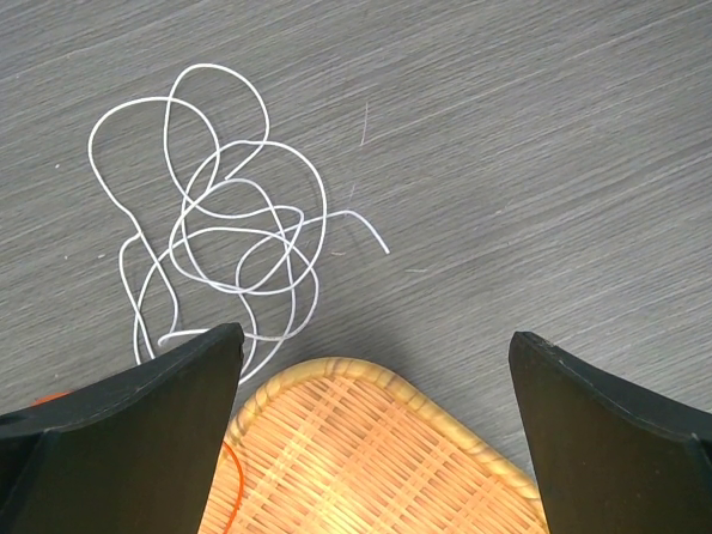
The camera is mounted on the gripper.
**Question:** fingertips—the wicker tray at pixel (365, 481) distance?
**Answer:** about 13.8 cm

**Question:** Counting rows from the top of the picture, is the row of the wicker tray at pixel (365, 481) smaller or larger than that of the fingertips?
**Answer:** larger

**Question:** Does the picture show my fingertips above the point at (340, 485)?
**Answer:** yes

